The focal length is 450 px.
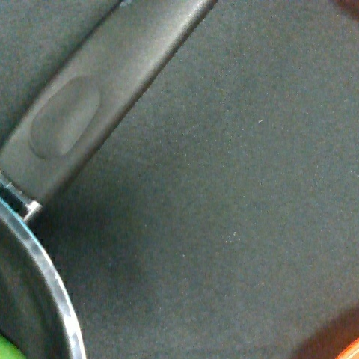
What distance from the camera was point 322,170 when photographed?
221mm

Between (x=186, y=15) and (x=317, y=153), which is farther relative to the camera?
(x=317, y=153)

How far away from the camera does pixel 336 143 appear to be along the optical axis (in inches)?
8.70

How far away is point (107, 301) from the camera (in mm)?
228

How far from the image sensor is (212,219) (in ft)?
0.737

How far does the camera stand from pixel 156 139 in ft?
0.743

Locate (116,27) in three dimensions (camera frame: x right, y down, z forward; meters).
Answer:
(-0.024, -0.060, 0.182)

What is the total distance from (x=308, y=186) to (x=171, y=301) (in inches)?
3.49

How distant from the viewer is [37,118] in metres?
0.189

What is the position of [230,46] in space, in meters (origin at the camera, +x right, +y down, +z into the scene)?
(0.025, -0.066, 0.224)

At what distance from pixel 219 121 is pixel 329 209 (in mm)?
69

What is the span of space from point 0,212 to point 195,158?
9.1 cm

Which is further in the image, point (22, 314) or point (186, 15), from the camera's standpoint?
point (22, 314)

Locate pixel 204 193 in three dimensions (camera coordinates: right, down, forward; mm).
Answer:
(12, 7, 225)

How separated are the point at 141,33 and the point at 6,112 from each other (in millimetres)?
89

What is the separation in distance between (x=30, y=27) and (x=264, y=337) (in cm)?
19.2

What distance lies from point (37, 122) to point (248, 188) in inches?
4.03

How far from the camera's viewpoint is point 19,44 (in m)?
0.230

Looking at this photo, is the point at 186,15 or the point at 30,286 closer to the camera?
the point at 186,15

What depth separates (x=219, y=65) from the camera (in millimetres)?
225

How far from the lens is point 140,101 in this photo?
0.744ft
